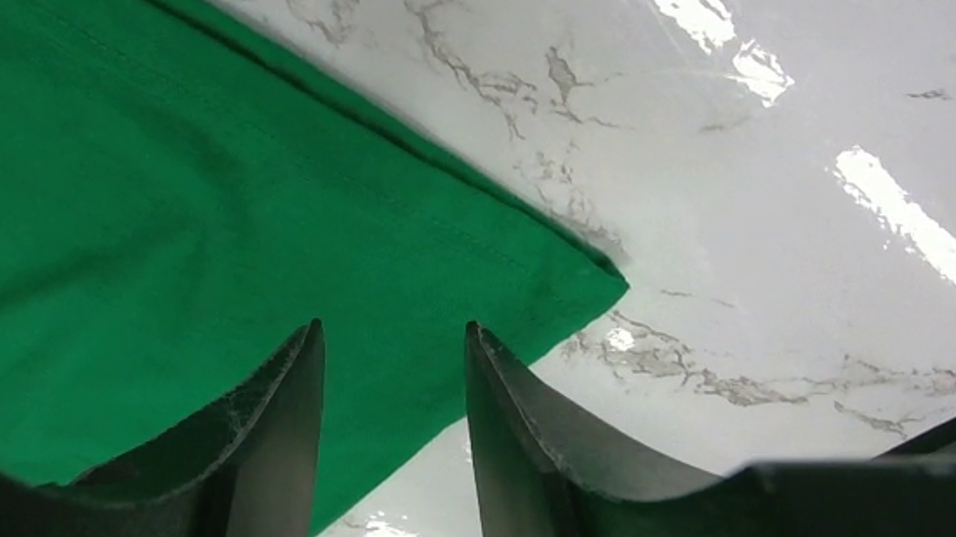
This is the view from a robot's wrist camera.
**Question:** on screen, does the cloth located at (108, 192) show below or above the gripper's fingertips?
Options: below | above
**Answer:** above

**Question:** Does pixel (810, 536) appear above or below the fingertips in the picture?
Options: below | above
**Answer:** below

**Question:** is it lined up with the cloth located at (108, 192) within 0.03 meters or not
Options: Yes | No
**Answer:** No

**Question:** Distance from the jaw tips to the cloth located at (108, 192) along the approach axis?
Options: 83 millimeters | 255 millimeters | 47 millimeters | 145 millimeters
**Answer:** 47 millimeters

